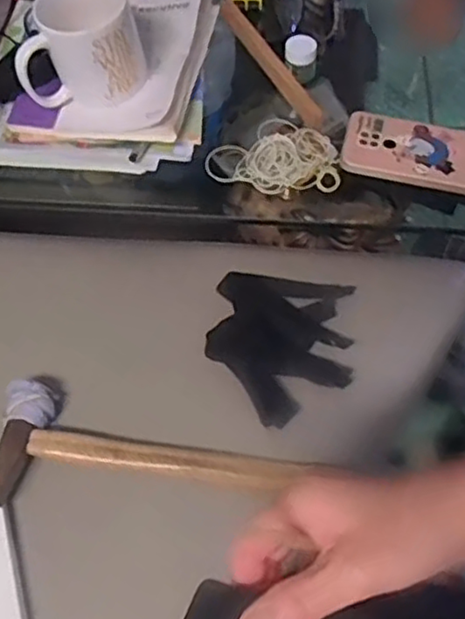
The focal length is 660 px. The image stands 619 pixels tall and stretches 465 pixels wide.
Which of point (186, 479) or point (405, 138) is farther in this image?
point (405, 138)

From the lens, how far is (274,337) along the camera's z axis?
602 millimetres

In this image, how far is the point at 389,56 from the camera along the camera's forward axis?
4.357 ft

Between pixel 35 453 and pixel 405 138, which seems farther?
pixel 405 138

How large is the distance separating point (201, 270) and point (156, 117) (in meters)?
0.158

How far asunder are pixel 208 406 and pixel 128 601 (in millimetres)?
192

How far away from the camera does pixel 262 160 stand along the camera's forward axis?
0.651 meters

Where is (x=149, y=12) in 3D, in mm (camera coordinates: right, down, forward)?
(-93, -338, 755)

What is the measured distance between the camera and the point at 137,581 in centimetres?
50.8

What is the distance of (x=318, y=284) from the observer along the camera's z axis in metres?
0.644

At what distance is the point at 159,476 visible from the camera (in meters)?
0.529

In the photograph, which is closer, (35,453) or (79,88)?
(35,453)

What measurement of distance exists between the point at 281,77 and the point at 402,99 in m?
0.700

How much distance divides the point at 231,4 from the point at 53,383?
1.637ft

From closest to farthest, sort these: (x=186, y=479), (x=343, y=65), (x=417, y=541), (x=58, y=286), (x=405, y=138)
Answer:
1. (x=417, y=541)
2. (x=186, y=479)
3. (x=405, y=138)
4. (x=58, y=286)
5. (x=343, y=65)

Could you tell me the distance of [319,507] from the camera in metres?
0.300

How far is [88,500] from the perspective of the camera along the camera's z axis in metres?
0.526

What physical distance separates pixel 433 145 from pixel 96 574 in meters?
0.485

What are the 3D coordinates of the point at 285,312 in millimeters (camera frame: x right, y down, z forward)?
(50, 3, 619)

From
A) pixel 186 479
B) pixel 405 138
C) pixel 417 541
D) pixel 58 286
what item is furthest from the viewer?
pixel 58 286

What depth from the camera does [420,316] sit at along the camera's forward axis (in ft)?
2.089

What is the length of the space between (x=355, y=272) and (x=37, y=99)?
35.8cm

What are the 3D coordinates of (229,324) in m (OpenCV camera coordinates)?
(-0.002, 0.014, 0.606)
